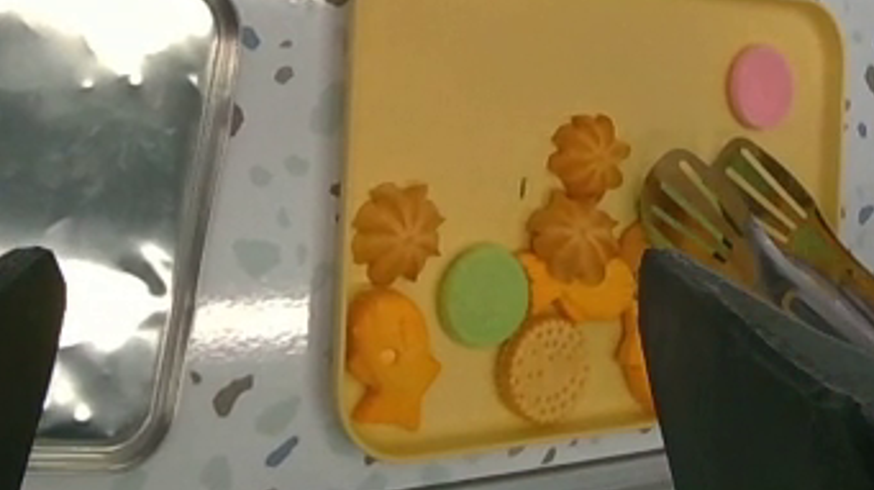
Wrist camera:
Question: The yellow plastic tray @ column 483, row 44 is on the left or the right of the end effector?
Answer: right

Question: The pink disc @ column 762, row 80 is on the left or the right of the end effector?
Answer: right

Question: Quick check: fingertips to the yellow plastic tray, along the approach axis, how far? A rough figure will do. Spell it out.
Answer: twenty-four centimetres

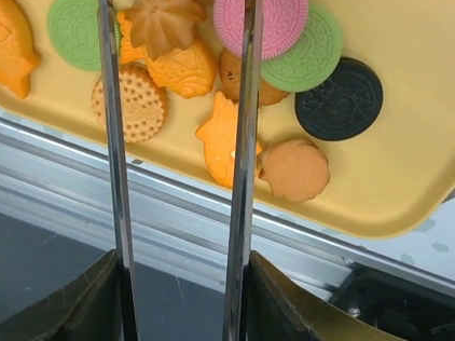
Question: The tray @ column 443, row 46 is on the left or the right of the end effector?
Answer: right

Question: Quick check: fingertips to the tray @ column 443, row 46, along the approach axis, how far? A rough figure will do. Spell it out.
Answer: twelve centimetres

